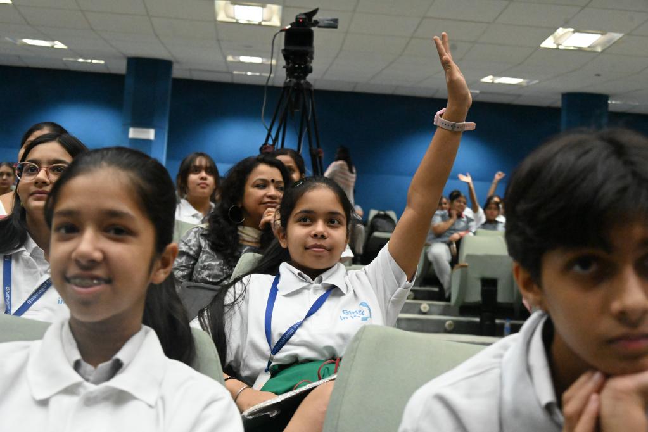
how far away is the eyeglasses near x=35, y=169 from the camera in this shot
Measure in cm. Number only.
232
Can you tell how far pixel x=533, y=353 is from the camera in cm? Number only.
164
Is pixel x=241, y=358 in excess of 400 cm from the lens?
No
